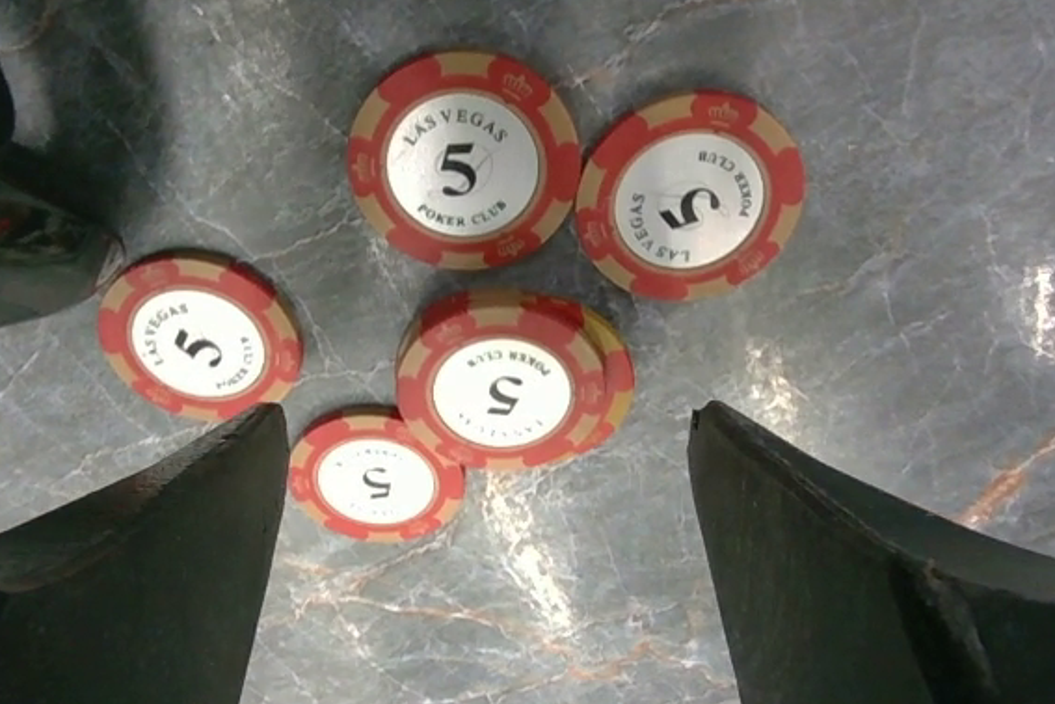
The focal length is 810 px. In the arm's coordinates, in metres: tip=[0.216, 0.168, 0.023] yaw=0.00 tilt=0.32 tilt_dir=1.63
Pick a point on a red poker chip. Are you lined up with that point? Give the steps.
Red poker chip: at (201, 343)
Where the gripper would land: (488, 401)
Gap right in the picture: about -0.057 m
Gap up in the picture: about 0.006 m
Picture right, in the arm's axes = (cos(yaw), sin(yaw)) = (cos(0.00), sin(0.00)) = (1.000, 0.000)
Picture up, in the arm's axes = (-sin(yaw), cos(yaw)) = (0.000, 1.000)
Move = gap right * picture right + gap up * picture up = -0.057 * (1.000, 0.000) + 0.006 * (0.000, 1.000) = (-0.057, 0.006) m
Goal = tip + move = (0.216, 0.168) + (-0.057, 0.006) = (0.159, 0.174) m
Length of the move = sqrt((-0.057)^2 + 0.006^2) = 0.057 m
Lined up (within 0.02 m)? 0.057 >= 0.02, so no
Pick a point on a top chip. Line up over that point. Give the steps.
Top chip: at (464, 153)
Where the gripper would land: (488, 401)
Gap right in the picture: about -0.004 m
Gap up in the picture: about 0.046 m
Picture right, in the arm's axes = (cos(yaw), sin(yaw)) = (cos(0.00), sin(0.00)) = (1.000, 0.000)
Picture up, in the arm's axes = (-sin(yaw), cos(yaw)) = (0.000, 1.000)
Move = gap right * picture right + gap up * picture up = -0.004 * (1.000, 0.000) + 0.046 * (0.000, 1.000) = (-0.004, 0.046) m
Goal = tip + move = (0.216, 0.168) + (-0.004, 0.046) = (0.212, 0.214) m
Length of the move = sqrt((-0.004)^2 + 0.046^2) = 0.046 m
Lined up to begin with (within 0.02 m)? 0.046 >= 0.02, so no
